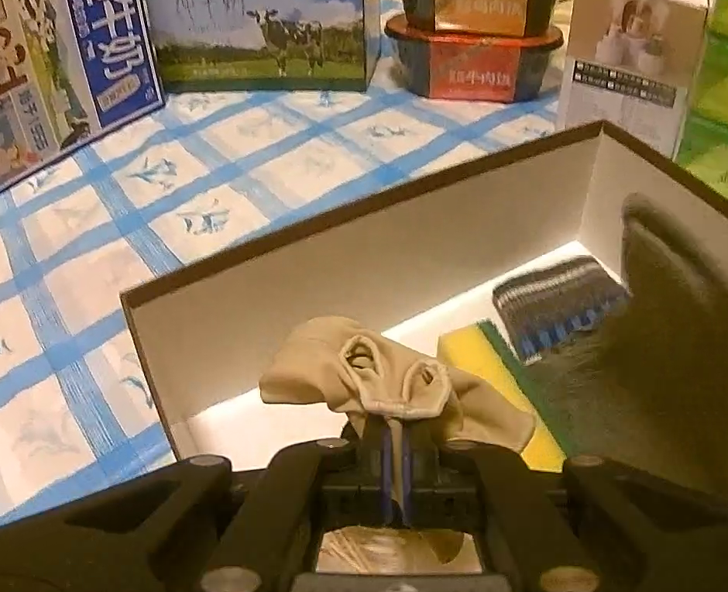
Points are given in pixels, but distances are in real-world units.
1. How far is the point at x=664, y=375 to the point at x=686, y=258? Use a full sentence.
The estimated distance from the point at x=686, y=258 to the point at x=664, y=375 is 8.5 cm.
2. How far does the point at x=664, y=375 lie from the point of view of this shot? Use a full sentence.
Along the camera's viewing axis, the point at x=664, y=375 is 33.7 cm out.
3. Quick check: how far is the point at x=323, y=37 from the point at x=227, y=352? Reply in plain English.
Straight-line distance, the point at x=323, y=37 to the point at x=227, y=352: 44.4 cm.
4. In terms of distance to the camera, which is greater: the point at x=323, y=37 or the point at x=671, y=69? Use a full sentence.
When the point at x=323, y=37 and the point at x=671, y=69 are compared by camera distance, the farther is the point at x=323, y=37.
5. Is the point at x=227, y=352 nearer the camera than the point at x=582, y=191, or is it the reverse? Use a full sentence.
Of the point at x=227, y=352 and the point at x=582, y=191, the camera is closer to the point at x=227, y=352.
6. Out of the point at x=99, y=563 and the point at x=686, y=258, which is closer in? Use a full sentence.
Depth-wise, of the point at x=99, y=563 and the point at x=686, y=258, the nearer is the point at x=99, y=563.
